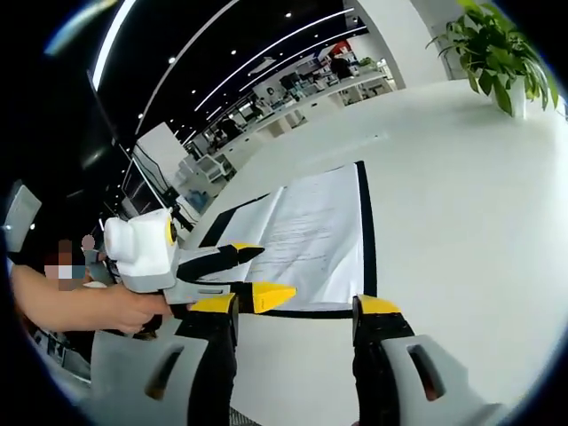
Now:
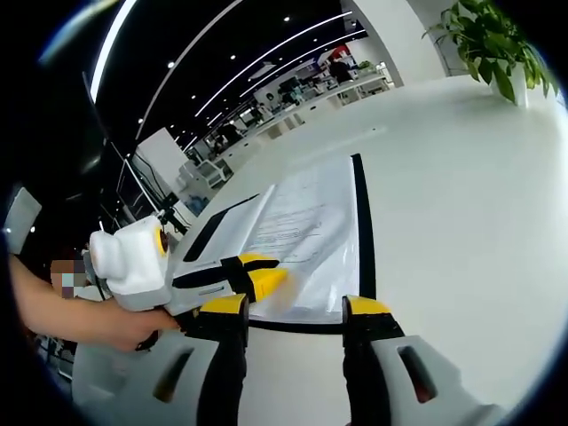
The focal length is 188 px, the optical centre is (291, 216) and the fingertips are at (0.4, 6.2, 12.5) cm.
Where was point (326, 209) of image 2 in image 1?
[334, 212]
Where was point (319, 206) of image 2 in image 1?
[327, 209]
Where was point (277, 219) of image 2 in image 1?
[288, 220]
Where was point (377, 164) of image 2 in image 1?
[380, 169]
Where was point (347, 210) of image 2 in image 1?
[353, 214]
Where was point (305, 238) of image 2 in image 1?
[316, 237]
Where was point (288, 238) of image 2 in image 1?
[300, 237]
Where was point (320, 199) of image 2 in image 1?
[329, 203]
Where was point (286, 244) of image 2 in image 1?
[298, 242]
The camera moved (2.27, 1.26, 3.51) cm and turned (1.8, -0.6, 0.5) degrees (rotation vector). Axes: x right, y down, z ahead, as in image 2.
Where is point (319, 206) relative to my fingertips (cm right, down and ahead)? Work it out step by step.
In image 1: (327, 209)
Lens distortion: too large to triangulate
Estimated depth ≈ 27.2 cm
Right of the camera = (x − centre x) × depth ÷ focal length = (319 − 291) × 27.2 ÷ 188 = 4.1 cm
Down from the camera = (y − centre y) × depth ÷ focal length = (206 − 216) × 27.2 ÷ 188 = -1.4 cm
From the fingertips = (right, down, depth) − fingertips = (4.1, -1.4, 27.2) − (0.4, 6.2, 12.5) = (3.7, -7.6, 14.7) cm
Between the fingers? no
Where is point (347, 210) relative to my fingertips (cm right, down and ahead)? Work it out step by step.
In image 1: (353, 214)
Lens distortion: small
Without the rotation = (353, 214) rotated by (-1.8, 0.6, -0.5) degrees = (355, 219)
Parallax in y = 219 − 210 = 9 px, too small to triangulate
Estimated depth ≈ 22.8 cm
Right of the camera ≈ 7.0 cm
Down from the camera ≈ -0.7 cm
From the fingertips = (right, down, depth) − fingertips = (7.0, -0.7, 22.8) − (0.4, 6.2, 12.5) = (6.6, -6.9, 10.3) cm
Between the fingers? no
